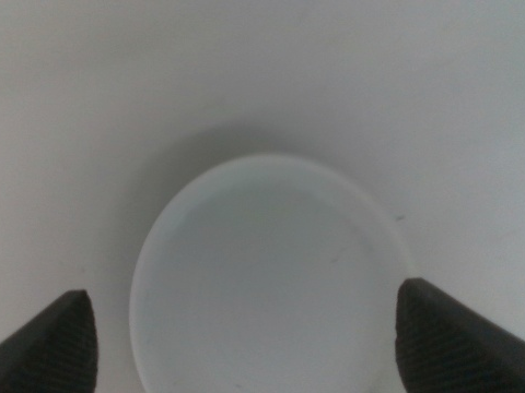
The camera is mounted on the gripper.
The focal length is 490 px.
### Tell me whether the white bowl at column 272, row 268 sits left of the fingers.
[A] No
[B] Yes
[A]

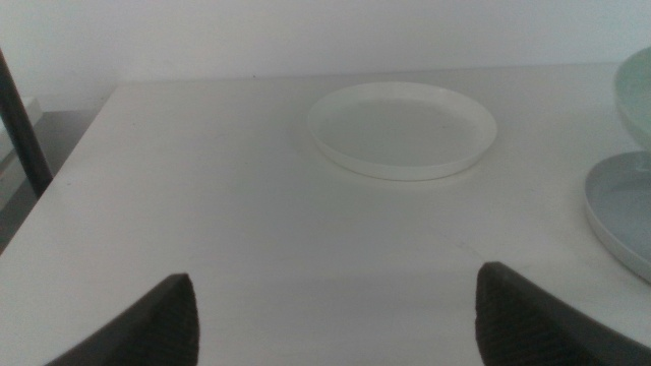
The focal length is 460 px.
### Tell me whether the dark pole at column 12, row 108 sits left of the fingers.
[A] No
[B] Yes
[B]

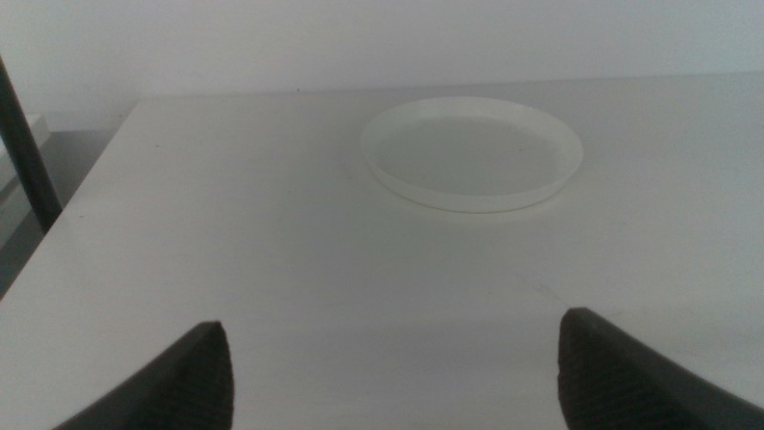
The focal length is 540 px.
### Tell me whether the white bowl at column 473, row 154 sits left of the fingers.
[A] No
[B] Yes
[A]

